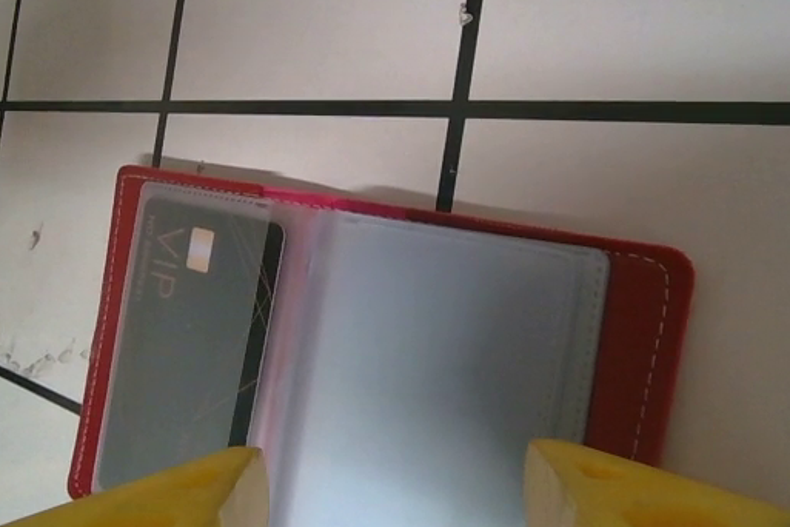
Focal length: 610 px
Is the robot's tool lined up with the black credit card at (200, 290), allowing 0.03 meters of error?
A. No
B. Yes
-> A. No
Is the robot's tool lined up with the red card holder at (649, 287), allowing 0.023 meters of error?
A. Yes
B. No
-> B. No
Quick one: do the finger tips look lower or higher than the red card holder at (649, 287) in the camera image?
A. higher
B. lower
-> B. lower
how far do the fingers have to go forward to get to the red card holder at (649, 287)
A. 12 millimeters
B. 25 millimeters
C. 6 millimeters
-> B. 25 millimeters
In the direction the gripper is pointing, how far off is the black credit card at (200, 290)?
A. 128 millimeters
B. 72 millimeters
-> B. 72 millimeters
